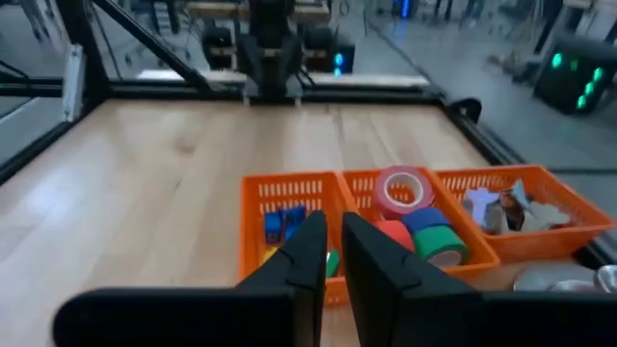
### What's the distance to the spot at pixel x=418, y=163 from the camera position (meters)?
roughly 0.497 meters

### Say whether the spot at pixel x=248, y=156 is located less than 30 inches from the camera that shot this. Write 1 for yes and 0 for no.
1

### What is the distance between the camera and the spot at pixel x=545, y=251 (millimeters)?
roughly 328 millimeters

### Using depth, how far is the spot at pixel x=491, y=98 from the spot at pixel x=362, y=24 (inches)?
roughly 97.1 inches

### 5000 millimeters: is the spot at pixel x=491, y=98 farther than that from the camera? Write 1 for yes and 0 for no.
0

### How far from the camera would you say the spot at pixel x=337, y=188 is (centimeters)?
roughly 35.8 centimeters

